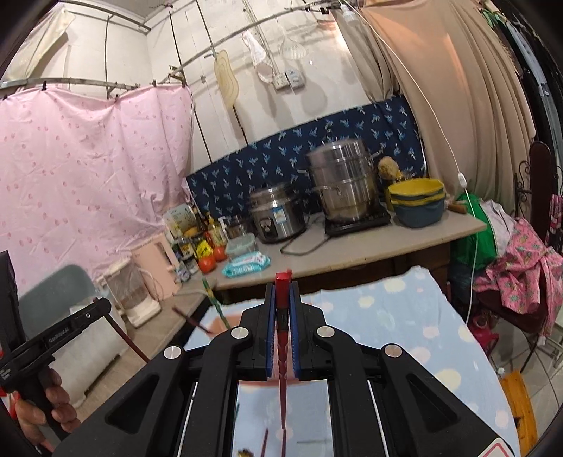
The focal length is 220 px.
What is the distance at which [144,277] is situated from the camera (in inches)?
29.15

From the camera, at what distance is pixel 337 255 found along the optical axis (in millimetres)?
749

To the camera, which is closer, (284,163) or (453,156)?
(453,156)

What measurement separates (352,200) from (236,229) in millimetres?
690

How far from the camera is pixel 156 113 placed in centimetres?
100.4

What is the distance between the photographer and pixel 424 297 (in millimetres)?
432

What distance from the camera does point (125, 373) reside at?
0.38 metres

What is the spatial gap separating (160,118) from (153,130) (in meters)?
0.10

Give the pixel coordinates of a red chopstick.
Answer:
(282, 394)

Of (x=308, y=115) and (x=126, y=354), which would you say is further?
(x=308, y=115)

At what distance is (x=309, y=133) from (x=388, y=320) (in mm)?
1009

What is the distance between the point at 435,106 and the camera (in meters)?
0.74

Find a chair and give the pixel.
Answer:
(541, 184)

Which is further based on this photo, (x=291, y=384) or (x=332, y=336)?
(x=291, y=384)

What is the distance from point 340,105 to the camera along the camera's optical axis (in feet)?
3.61

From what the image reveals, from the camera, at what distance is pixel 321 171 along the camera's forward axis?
2.737 ft

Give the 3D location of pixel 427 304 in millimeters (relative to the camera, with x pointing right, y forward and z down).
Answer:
(334, 409, 157)

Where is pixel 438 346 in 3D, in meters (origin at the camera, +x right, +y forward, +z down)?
(0.294, 0.294, 0.207)

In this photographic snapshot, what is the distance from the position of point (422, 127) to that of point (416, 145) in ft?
0.35
